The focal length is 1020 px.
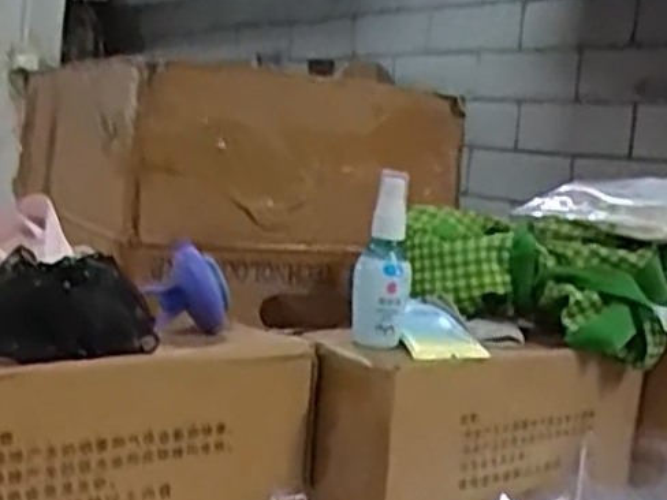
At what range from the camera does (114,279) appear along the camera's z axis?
616 mm

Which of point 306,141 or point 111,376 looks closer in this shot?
point 111,376

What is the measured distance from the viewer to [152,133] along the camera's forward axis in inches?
34.78

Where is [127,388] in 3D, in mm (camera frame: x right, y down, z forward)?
(-120, 81, 604)

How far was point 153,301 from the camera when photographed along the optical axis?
69.4 cm

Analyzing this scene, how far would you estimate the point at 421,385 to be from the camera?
0.662 metres

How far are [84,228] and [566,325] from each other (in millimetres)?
496

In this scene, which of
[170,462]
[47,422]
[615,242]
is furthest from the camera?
[615,242]

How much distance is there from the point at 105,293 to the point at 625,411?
0.430 metres

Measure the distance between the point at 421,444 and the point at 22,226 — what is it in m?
0.359

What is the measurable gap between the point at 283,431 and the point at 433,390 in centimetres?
10.3

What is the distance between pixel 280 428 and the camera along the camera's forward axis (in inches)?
26.45

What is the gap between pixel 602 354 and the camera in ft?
2.575

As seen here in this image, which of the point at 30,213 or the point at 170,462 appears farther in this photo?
the point at 30,213

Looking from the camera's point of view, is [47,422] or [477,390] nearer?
[47,422]

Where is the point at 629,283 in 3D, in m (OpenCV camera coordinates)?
(0.225, 0.025, 0.767)

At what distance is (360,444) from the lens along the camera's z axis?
2.162ft

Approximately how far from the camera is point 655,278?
77.1 cm

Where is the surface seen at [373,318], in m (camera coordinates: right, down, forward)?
(0.028, 0.048, 0.707)

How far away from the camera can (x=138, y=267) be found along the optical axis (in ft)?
2.742

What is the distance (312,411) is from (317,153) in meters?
0.329

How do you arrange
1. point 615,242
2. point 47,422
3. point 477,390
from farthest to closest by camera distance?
point 615,242 → point 477,390 → point 47,422

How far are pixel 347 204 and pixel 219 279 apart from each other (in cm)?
30.6
